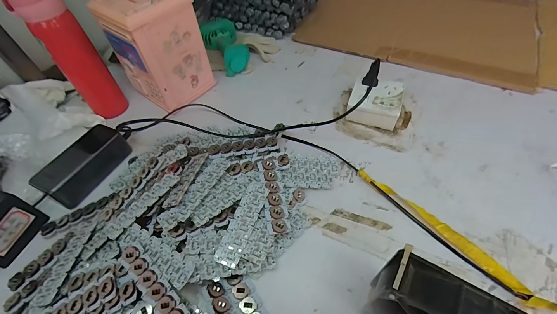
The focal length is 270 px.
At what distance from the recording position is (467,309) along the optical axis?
0.202 metres

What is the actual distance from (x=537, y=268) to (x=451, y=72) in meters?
0.393

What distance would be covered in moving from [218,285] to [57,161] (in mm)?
315

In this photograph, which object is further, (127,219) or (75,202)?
(75,202)

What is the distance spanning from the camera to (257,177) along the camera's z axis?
1.266ft

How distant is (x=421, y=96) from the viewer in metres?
0.531

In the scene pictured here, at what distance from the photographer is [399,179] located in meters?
0.414

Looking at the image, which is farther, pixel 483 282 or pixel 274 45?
pixel 274 45

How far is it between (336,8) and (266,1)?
0.820ft

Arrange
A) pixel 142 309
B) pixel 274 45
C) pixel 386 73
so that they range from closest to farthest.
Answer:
pixel 142 309
pixel 386 73
pixel 274 45

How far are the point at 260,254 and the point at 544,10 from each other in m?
1.034

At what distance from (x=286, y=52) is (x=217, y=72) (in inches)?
6.90

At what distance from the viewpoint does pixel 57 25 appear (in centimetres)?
41.8

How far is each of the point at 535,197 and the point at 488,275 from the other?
15.0 cm

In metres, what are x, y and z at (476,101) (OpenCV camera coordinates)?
(0.370, -0.103, 0.506)

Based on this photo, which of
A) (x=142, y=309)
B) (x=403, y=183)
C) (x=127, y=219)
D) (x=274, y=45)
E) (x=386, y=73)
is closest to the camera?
(x=142, y=309)

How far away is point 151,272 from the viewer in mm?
306

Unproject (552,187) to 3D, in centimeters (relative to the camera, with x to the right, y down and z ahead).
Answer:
(38.8, 4.3, 38.3)

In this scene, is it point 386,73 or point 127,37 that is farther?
point 386,73

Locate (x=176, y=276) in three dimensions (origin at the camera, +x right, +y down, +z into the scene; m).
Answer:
(-0.115, 0.134, 0.305)

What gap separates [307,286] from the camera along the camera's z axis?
329mm

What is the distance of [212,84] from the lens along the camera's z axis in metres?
0.576

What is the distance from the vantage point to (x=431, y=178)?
41.0 centimetres
